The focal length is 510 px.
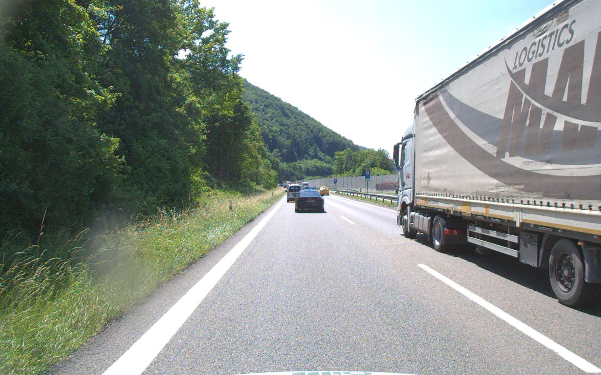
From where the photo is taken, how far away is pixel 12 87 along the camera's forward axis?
8283 millimetres

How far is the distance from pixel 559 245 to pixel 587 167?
4.26 ft

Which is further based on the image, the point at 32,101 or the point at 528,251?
the point at 32,101

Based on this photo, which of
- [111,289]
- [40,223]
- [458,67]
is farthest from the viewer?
[40,223]

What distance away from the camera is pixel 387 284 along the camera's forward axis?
8063mm

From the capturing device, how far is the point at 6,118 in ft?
28.4

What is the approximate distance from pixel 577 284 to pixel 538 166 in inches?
69.1

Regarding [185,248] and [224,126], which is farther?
[224,126]

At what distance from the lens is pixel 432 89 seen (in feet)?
42.5

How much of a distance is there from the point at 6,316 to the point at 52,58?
7507 millimetres

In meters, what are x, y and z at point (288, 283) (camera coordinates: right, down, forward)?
(-0.27, 1.53, 8.19)

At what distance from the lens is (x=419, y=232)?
14565 millimetres

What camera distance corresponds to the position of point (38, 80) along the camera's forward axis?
9.42 meters

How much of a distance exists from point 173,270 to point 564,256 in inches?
241

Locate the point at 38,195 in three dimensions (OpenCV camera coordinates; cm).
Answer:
(-595, 24, 1128)

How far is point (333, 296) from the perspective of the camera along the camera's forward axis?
7300 mm

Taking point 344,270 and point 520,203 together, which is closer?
point 520,203

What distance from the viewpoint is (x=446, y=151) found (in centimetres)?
1182

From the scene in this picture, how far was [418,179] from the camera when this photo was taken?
1467cm

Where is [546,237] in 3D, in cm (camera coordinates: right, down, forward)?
(356, 75, 745)

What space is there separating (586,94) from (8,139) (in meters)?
8.81

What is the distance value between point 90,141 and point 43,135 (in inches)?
168

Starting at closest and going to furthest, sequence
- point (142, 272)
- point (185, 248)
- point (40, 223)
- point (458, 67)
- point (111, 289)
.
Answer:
point (111, 289)
point (142, 272)
point (185, 248)
point (458, 67)
point (40, 223)
